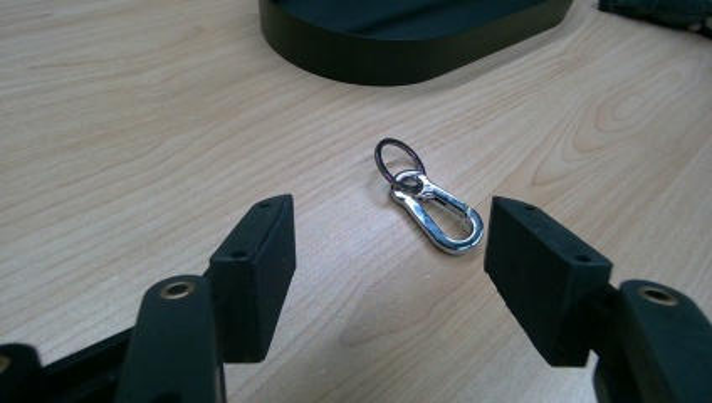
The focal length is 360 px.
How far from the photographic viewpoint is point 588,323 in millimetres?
69

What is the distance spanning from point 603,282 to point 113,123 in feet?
0.69

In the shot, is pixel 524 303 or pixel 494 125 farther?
pixel 494 125

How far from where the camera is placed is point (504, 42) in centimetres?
26.6

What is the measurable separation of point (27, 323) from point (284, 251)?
10.2cm

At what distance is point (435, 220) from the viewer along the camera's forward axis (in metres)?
0.17

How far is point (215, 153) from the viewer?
177mm

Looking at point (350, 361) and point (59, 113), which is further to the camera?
point (59, 113)

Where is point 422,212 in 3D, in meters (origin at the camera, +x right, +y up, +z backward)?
(0.030, -0.005, -0.162)

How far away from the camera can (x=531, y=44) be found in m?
0.28

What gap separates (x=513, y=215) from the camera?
8.7 cm

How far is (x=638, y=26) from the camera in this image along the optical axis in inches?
12.78

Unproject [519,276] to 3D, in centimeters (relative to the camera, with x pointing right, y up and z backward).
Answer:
(3.8, -1.8, -8.4)

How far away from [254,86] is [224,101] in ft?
0.07

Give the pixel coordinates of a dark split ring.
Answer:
[380,160]

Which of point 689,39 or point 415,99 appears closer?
point 415,99

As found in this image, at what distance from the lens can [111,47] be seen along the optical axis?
0.728ft

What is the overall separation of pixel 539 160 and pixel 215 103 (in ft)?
0.59
